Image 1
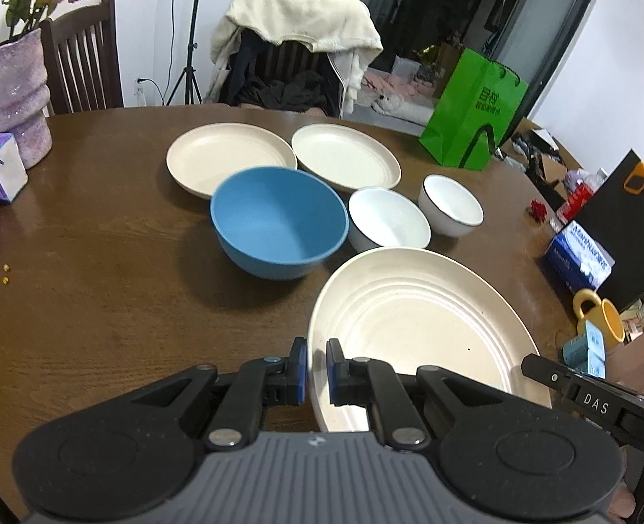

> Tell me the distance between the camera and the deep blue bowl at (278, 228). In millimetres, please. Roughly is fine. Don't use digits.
three hundred eighty-nine millimetres
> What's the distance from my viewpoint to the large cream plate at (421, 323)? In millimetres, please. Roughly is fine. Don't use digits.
two hundred seven millimetres
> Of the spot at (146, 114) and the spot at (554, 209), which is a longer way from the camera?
the spot at (554, 209)
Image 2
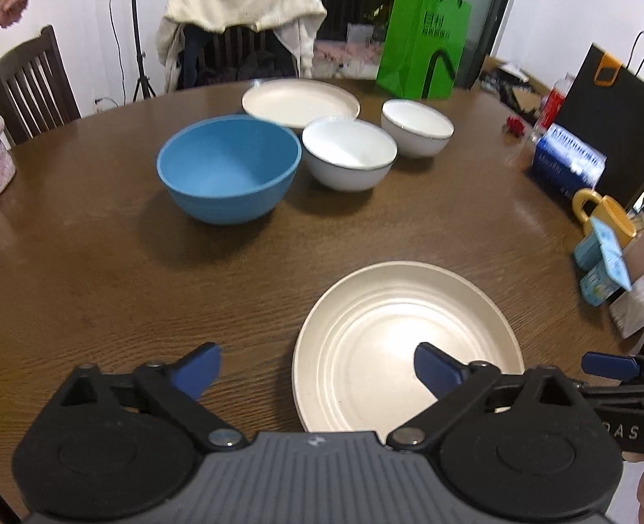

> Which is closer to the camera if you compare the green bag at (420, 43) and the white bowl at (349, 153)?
the white bowl
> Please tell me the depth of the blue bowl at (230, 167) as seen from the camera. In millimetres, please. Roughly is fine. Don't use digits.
three hundred fifty-four millimetres
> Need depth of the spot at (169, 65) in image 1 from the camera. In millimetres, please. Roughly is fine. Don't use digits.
one thousand two hundred seventy-eight millimetres
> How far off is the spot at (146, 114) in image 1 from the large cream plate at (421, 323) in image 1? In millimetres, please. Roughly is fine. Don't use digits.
six hundred seventeen millimetres
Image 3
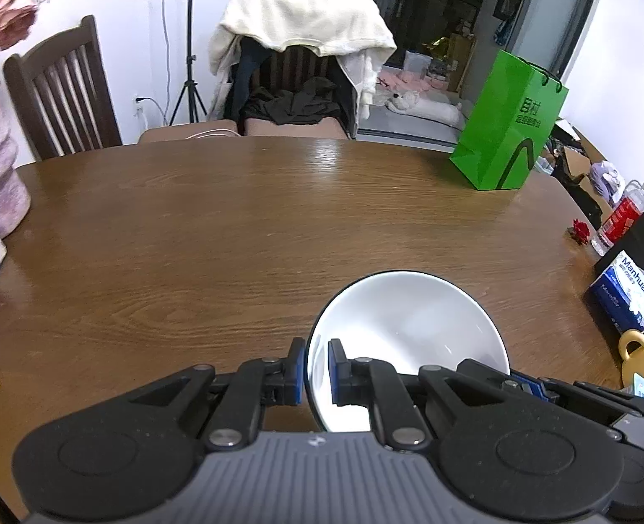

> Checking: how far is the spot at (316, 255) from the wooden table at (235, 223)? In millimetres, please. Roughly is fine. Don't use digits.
one hundred thirteen millimetres
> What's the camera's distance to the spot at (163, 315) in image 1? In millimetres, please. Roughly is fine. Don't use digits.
two hundred ninety-five millimetres
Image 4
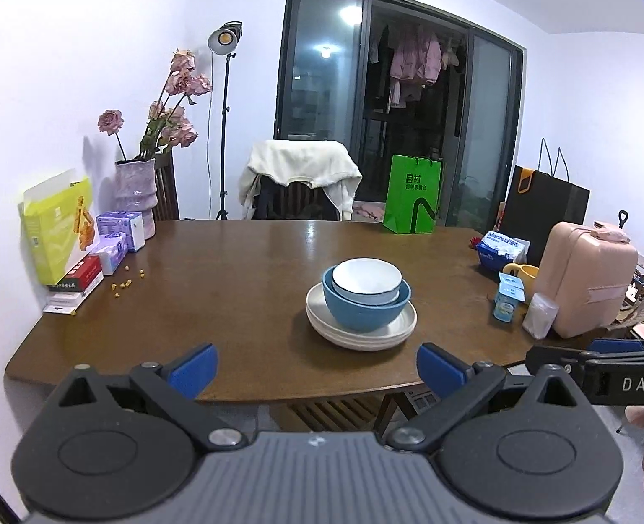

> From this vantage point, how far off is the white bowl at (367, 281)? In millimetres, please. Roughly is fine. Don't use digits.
five hundred seven millimetres
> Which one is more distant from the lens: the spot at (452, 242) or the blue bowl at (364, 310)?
the spot at (452, 242)
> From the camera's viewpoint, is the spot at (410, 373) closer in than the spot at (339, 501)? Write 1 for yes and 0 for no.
0
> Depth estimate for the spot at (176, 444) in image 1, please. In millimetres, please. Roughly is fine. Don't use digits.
fifty-two millimetres
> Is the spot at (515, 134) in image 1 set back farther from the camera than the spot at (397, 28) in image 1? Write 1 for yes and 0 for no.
0
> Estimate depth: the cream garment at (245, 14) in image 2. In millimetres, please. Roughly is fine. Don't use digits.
nine hundred thirty-four millimetres
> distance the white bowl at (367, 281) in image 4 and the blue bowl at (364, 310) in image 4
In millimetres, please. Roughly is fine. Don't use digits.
fifty-eight millimetres
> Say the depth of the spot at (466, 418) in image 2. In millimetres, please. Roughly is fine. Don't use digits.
sixty-eight millimetres
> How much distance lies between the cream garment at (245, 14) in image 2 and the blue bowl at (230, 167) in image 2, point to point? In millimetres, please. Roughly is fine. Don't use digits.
one thousand sixty-nine millimetres
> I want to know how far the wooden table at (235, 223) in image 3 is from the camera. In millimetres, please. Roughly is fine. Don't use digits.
three hundred ninety-three millimetres
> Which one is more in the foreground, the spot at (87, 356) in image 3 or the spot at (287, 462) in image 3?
the spot at (287, 462) in image 3
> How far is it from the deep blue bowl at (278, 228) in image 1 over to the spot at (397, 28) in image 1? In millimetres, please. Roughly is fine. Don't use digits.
three thousand eight hundred seventeen millimetres
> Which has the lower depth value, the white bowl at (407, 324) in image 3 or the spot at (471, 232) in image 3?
the white bowl at (407, 324) in image 3
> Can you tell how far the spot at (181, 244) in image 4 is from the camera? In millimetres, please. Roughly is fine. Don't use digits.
eight hundred thirty-eight millimetres
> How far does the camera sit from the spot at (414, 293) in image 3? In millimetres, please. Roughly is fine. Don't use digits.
one hundred eighty-five millimetres
